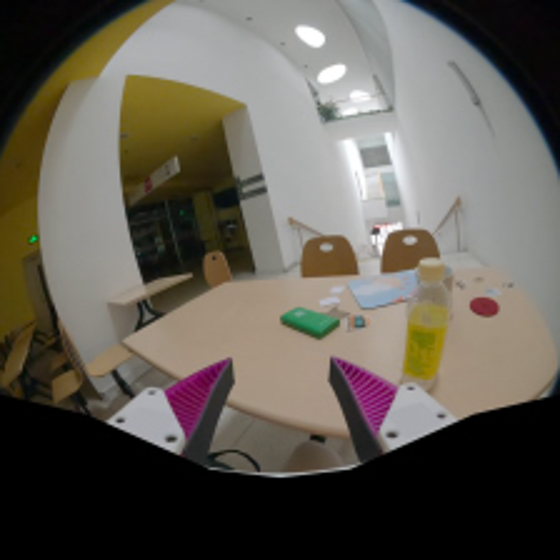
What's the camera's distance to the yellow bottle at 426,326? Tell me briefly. Roughly 0.6 ft.
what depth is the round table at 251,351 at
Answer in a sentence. I'd say 1.4 ft.
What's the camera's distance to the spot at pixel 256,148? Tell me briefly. Somewhere near 10.2 ft.
